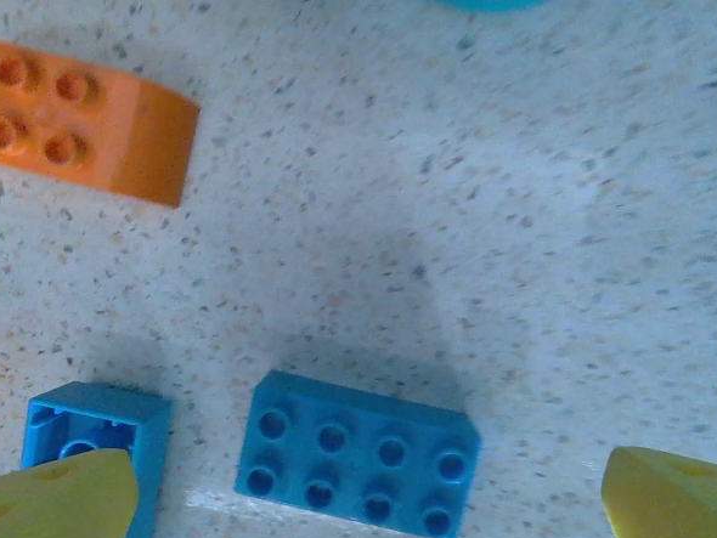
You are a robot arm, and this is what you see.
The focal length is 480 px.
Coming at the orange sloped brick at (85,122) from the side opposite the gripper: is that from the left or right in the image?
left
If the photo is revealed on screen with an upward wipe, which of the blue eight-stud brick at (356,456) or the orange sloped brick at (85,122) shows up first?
the blue eight-stud brick
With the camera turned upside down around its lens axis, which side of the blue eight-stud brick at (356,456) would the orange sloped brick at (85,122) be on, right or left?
right
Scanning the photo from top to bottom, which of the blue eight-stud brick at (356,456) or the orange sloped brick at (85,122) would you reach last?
the blue eight-stud brick
